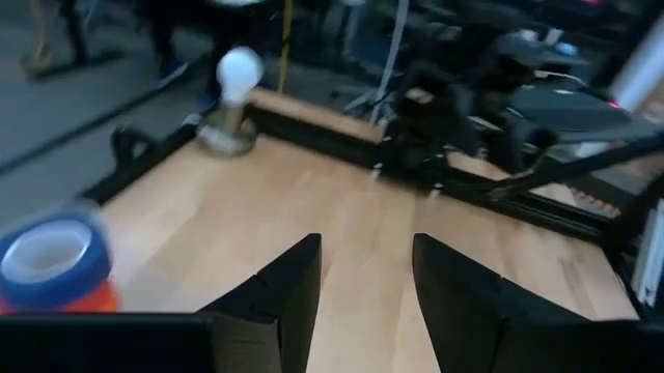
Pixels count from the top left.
Q: Need to align with the tape at (54, 252): what's my horizontal and vertical correction?
A: 0.192 m left, 0.056 m down
